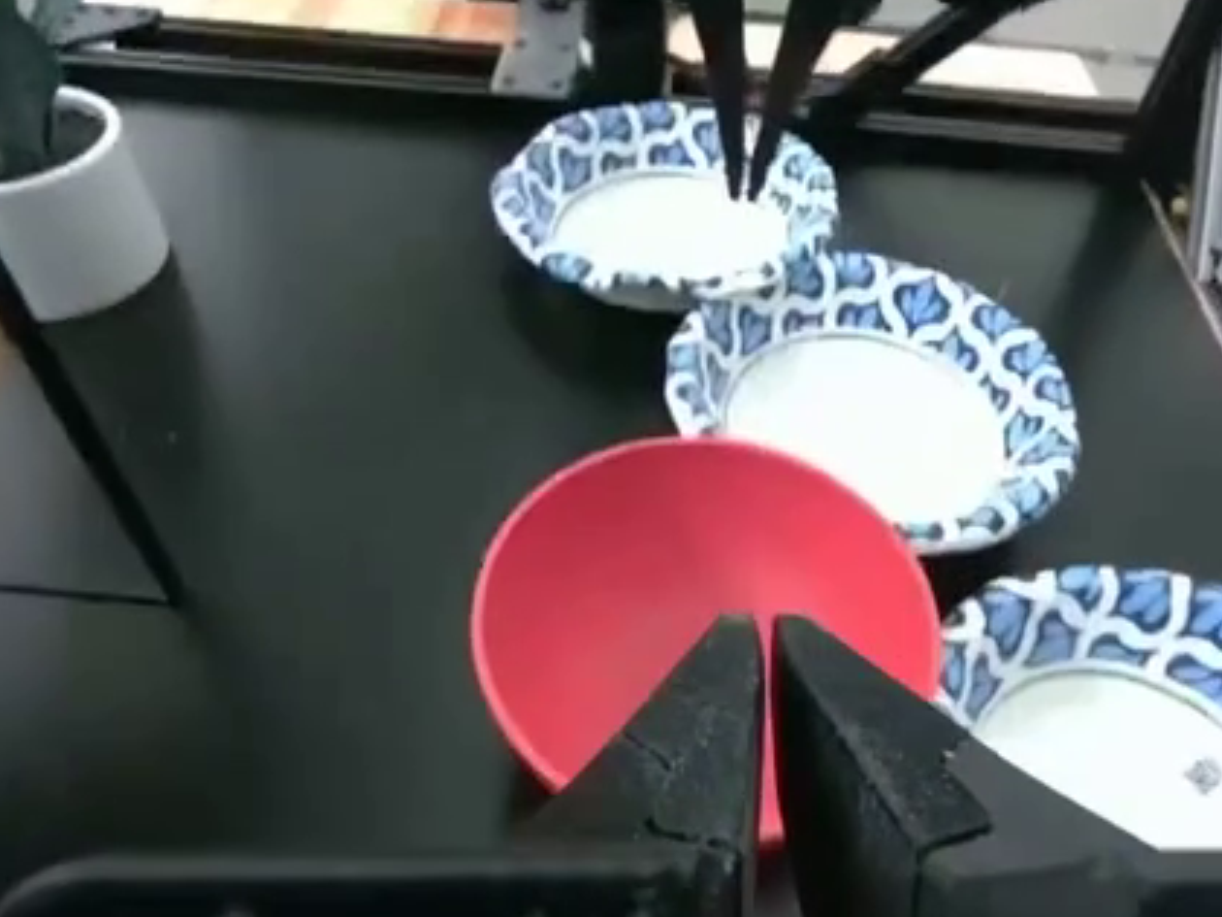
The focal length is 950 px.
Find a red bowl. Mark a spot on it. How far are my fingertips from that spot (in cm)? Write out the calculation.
Where the fingertips would meet: at (767, 655), depth ≈ 11.0 cm
Red bowl: at (682, 534), depth ≈ 35.9 cm
Forward = object depth − fingertip depth = 35.9 − 11.0 = 24.9 cm
Right of the fingertips ≈ -0.9 cm
Down from the fingertips ≈ -0.2 cm
Straight-line distance = √(forward² + right² + down²) = √(24.9² + (-0.9)² + (-0.2)²) = 24.9 cm
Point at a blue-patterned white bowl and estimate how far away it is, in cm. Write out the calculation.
Location: (618, 213)
Edge pixels: (493, 205), (836, 205)
Span in pixels = 836 − 493 = 343 px
Real span ≈ 18.2 cm
Distance from the camera = focal length × real span ÷ span in pixels = 950 × 18.2 ÷ 343 = 50.4 cm
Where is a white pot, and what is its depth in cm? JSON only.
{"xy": [74, 219], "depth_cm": 44.1}
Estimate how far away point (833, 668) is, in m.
0.089
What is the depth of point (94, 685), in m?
0.345
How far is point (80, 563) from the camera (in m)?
0.378
